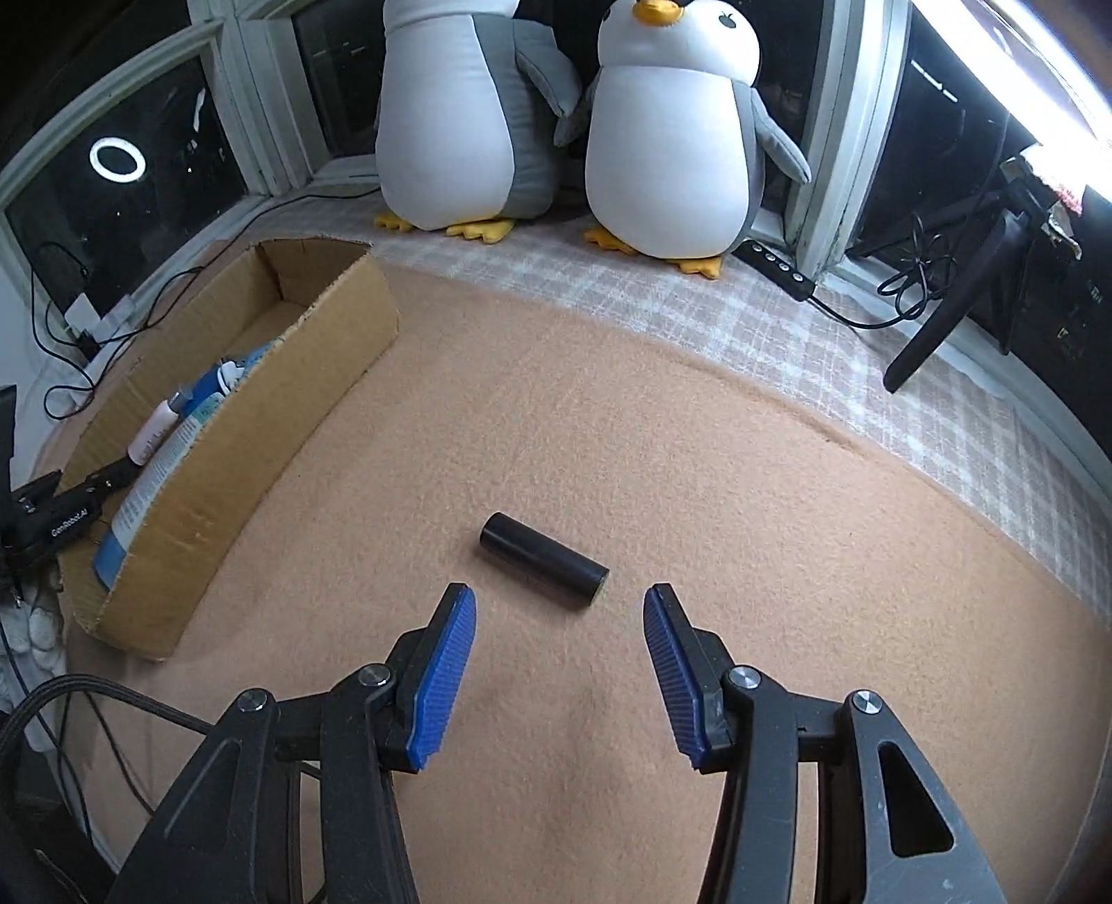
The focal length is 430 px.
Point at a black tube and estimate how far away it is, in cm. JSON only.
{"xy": [544, 560], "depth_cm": 16.4}
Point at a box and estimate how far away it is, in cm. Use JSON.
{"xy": [230, 480], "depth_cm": 16.6}
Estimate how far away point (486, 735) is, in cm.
14.4
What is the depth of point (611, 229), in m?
0.269
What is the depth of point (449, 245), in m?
0.307
